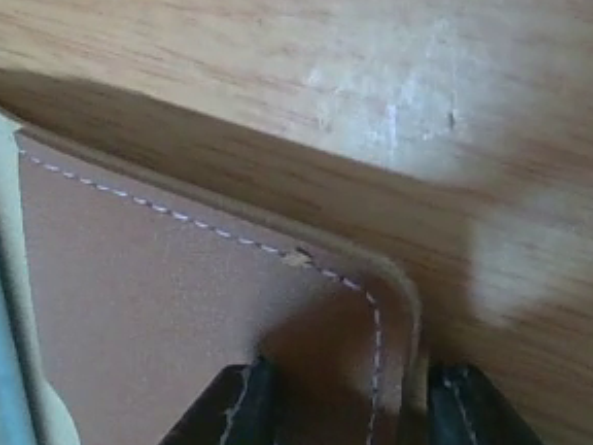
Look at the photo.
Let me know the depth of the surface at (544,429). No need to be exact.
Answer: Around 4in.
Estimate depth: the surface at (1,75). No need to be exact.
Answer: Around 5in.
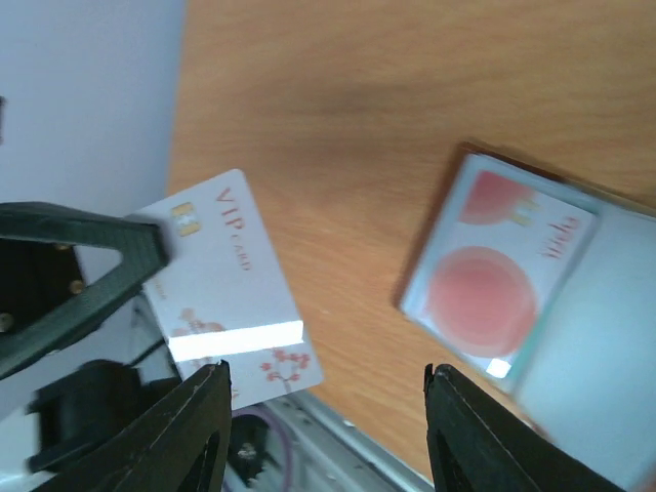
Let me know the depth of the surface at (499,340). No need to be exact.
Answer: Around 7in.
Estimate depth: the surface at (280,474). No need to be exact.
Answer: Around 13in.
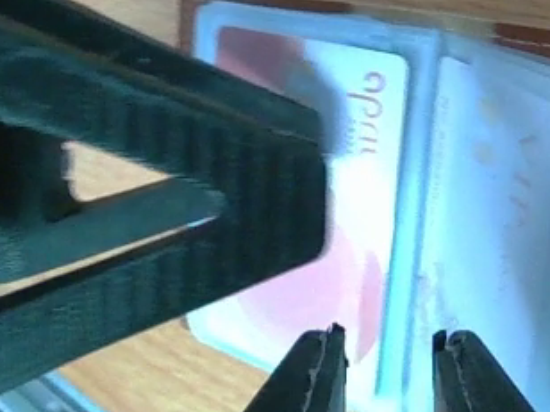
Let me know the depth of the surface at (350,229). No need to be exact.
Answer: Around 6in.
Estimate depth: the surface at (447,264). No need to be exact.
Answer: Around 6in.
